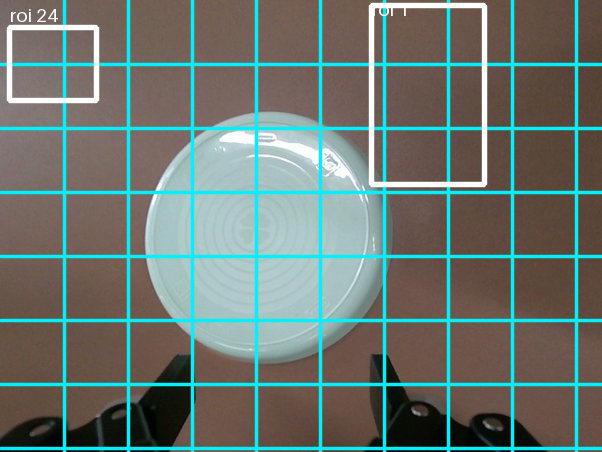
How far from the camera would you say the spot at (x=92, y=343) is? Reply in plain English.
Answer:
The spot at (x=92, y=343) lies at roughly 279 millimetres from the camera.
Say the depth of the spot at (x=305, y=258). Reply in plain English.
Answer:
The photo places the spot at (x=305, y=258) at a depth of 236 millimetres.
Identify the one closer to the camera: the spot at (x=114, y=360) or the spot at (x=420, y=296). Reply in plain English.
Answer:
Depth-wise, of the spot at (x=114, y=360) and the spot at (x=420, y=296), the nearer is the spot at (x=420, y=296).
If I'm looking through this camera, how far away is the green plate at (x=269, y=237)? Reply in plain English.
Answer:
The estimated depth of the green plate at (x=269, y=237) from the camera is 242 millimetres.
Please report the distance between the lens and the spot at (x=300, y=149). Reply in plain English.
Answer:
The estimated depth of the spot at (x=300, y=149) from the camera is 252 millimetres.
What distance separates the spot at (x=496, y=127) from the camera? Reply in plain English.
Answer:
The distance between the lens and the spot at (x=496, y=127) is 243 millimetres.
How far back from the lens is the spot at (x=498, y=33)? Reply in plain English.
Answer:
The distance between the lens and the spot at (x=498, y=33) is 251 millimetres.
